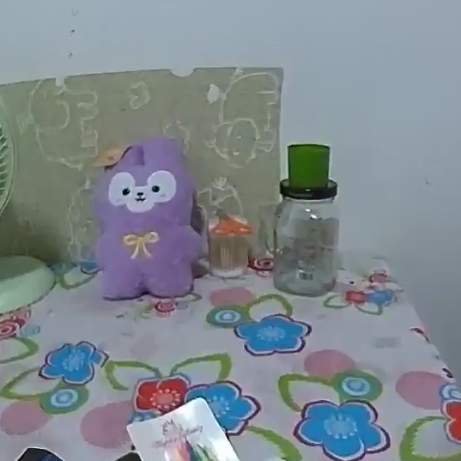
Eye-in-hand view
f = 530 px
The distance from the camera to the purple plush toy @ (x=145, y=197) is 65.5 cm.
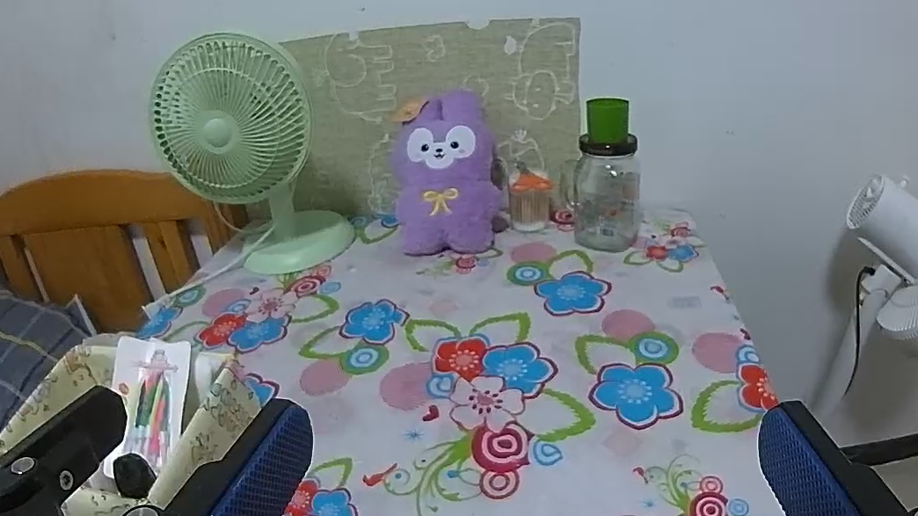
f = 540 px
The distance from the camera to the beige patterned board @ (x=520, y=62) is 72.2 cm.
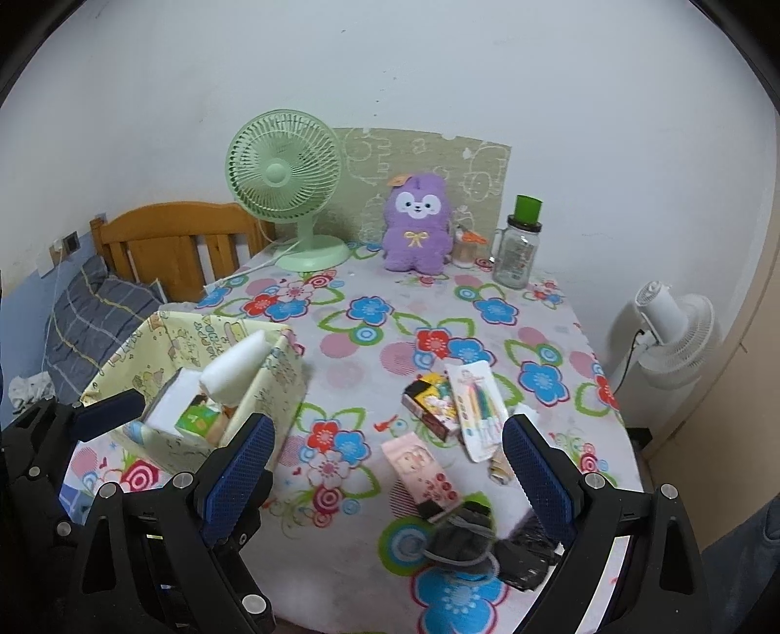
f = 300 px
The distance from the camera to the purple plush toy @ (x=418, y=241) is 56.2 cm.
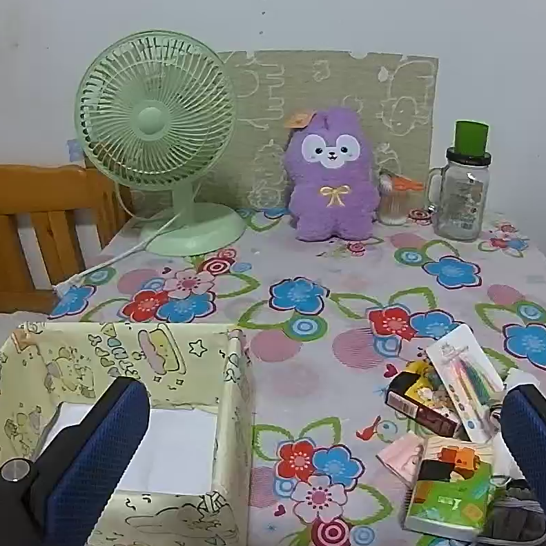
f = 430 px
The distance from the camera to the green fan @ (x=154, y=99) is 46.2 cm.
